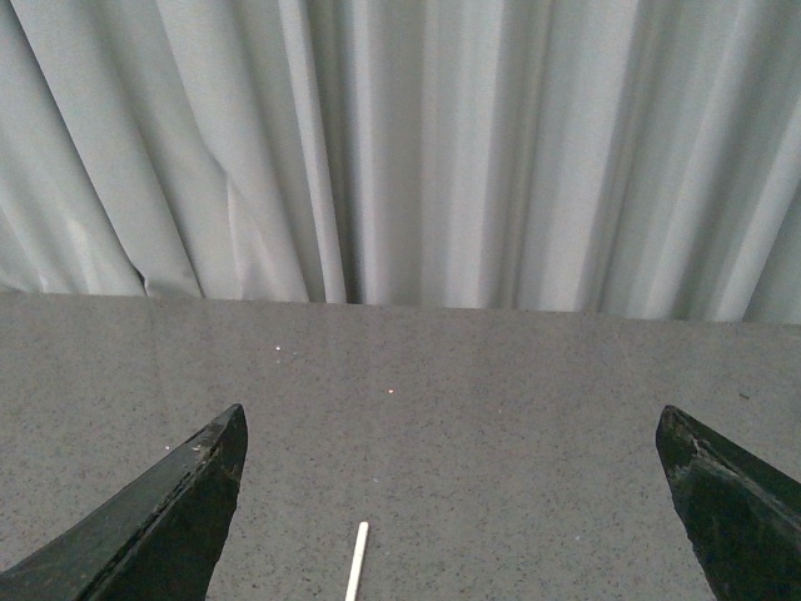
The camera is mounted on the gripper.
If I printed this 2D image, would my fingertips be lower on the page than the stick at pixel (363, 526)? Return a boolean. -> False
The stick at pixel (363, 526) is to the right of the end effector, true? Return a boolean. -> False
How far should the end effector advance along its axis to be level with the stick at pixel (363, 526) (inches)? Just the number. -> 7.0
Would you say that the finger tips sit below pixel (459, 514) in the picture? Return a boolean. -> False
